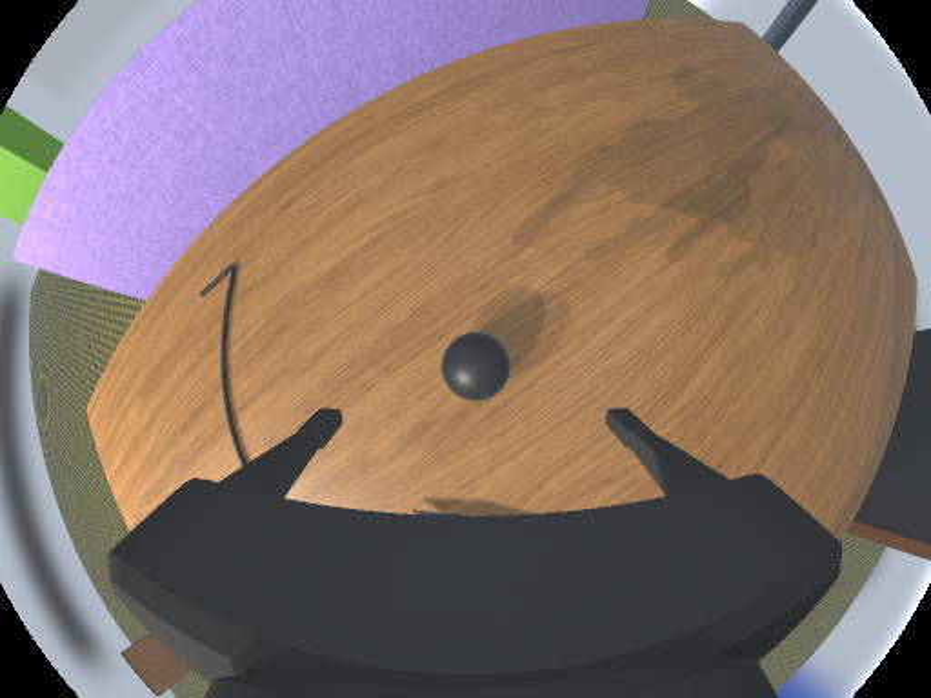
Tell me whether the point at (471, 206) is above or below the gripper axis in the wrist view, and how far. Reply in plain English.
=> I'd say 10.8 cm up.
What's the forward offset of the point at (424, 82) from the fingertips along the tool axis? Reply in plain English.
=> Roughly 19.4 cm.
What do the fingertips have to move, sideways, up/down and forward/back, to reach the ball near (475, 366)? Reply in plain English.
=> Looks like 0.1 cm right, 0.5 cm up and 5.9 cm forward.
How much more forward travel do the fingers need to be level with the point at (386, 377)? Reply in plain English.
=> 9.9 cm more.
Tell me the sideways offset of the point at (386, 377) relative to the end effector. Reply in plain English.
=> It's 6.0 cm left.
